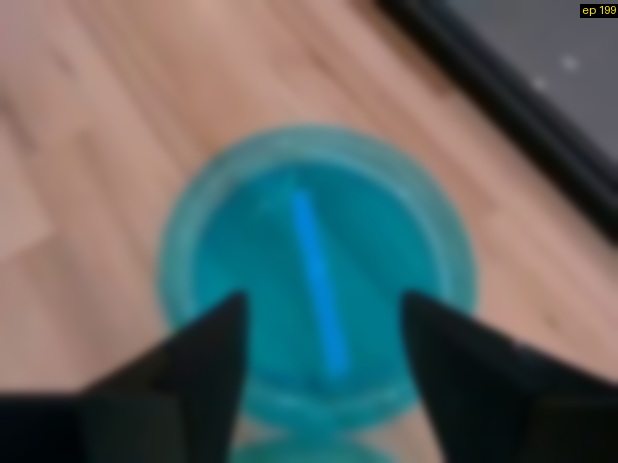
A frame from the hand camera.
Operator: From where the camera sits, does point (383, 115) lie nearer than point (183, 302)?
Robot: no
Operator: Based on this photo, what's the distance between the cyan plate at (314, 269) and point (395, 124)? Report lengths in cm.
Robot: 10.9 cm
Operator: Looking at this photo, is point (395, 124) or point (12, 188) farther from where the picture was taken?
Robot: point (395, 124)
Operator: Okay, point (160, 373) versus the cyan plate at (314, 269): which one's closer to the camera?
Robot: point (160, 373)
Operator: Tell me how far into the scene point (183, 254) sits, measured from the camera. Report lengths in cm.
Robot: 21.5 cm
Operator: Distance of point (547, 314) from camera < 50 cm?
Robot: yes
